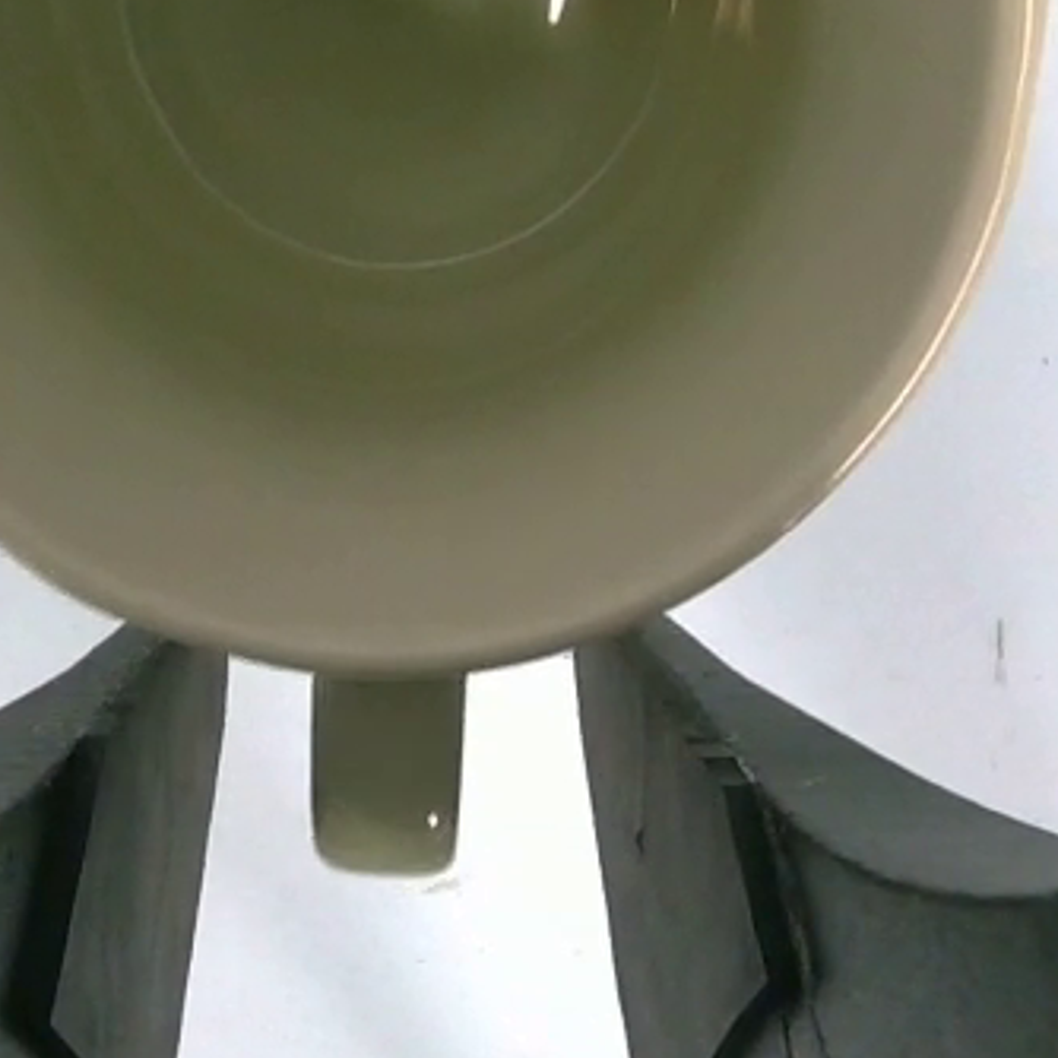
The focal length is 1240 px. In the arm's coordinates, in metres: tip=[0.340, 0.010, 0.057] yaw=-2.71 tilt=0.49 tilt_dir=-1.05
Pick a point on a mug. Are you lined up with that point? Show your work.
Mug: pixel (384, 235)
Where the gripper would land: (400, 604)
Gap right in the image ≈ -0.004 m
Gap up in the image ≈ 0.040 m
Image right, in the arm's axes = (cos(yaw), sin(yaw)) = (cos(-2.71), sin(-2.71)) = (-0.908, -0.418)
Image up, in the arm's axes = (-sin(yaw), cos(yaw)) = (0.418, -0.908)
Move = gap right * image right + gap up * image up = -0.004 * (-0.908, -0.418) + 0.040 * (0.418, -0.908) = (0.020, -0.035) m
Goal = tip + move = (0.340, 0.010) + (0.020, -0.035) = (0.360, -0.025) m
Distance to move = sqrt(0.020^2 + (-0.035)^2) = 0.040 m
Lined up (within 0.02 m)? 0.040 >= 0.02, so no
